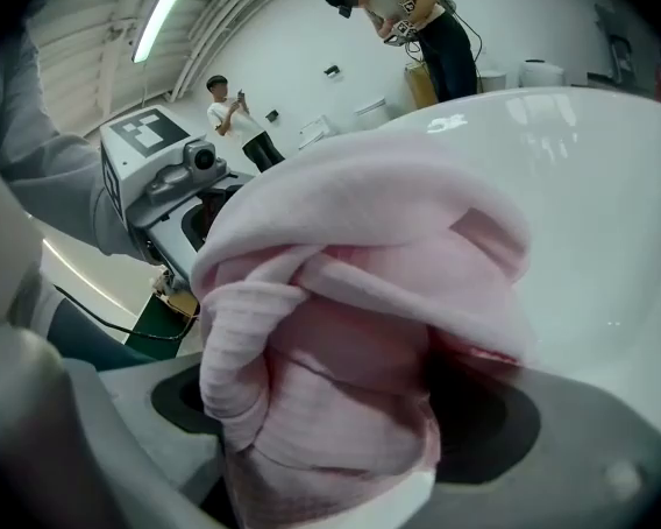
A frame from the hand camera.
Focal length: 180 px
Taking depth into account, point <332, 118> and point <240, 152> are 1.91 m apart.
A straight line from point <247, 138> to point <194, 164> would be 2.18 m long.
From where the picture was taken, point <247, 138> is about 1.65 m away.
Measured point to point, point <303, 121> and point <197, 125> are 1.93 m apart.
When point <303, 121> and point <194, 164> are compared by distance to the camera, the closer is point <194, 164>.
